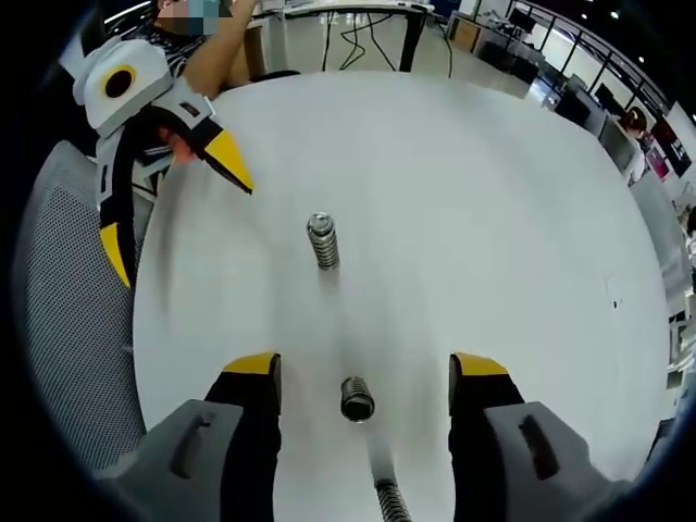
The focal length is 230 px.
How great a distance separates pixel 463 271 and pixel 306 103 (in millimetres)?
288

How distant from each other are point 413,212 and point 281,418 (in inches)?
7.63

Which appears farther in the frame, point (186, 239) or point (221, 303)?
point (186, 239)

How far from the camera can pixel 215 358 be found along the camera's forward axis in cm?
13.7

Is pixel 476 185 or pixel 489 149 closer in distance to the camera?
pixel 476 185

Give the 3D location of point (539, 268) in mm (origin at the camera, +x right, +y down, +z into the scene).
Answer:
(184, 11, 179)

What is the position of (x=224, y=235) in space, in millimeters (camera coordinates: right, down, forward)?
(-116, -19, 178)

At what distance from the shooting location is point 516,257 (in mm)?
182

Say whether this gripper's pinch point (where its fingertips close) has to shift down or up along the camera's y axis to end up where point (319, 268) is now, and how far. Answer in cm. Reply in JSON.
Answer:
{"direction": "up", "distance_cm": 5.4}

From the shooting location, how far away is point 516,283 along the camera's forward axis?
6.73 inches

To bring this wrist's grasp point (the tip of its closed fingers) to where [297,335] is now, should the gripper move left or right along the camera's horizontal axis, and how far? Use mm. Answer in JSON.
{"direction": "left", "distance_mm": 45}

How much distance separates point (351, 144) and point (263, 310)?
18.6cm

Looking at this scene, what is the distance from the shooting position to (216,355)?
0.138 m

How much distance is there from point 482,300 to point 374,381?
10.4 cm

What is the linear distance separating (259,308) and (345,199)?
0.375 feet

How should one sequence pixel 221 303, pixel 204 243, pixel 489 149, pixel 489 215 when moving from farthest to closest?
pixel 489 149 > pixel 489 215 > pixel 204 243 > pixel 221 303

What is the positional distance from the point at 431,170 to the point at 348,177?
0.086m

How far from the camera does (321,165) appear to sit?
21.2cm

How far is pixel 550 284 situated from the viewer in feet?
0.564

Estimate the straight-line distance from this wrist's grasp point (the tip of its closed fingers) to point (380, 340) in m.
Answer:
0.028

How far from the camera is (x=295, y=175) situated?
20.6 cm

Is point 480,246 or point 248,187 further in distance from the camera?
point 480,246

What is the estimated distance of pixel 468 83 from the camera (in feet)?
1.114

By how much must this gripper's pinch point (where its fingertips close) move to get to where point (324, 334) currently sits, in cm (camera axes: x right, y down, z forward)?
(-2.6, -0.9, 2.5)

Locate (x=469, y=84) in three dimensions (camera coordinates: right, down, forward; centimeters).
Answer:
(23.4, -36.2, 33.7)

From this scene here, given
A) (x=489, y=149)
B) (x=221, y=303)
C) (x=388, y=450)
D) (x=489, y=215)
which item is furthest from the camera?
(x=489, y=149)

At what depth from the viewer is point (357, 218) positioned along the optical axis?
0.619 ft
